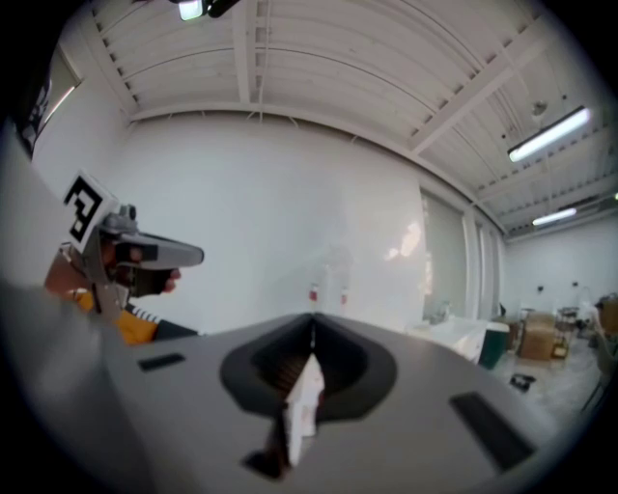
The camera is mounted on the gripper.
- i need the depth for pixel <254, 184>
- About 107.6 cm.
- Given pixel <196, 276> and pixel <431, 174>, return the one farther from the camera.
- Pixel <431, 174>.
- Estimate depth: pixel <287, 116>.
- About 128.6 cm.
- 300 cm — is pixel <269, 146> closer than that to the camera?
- Yes.
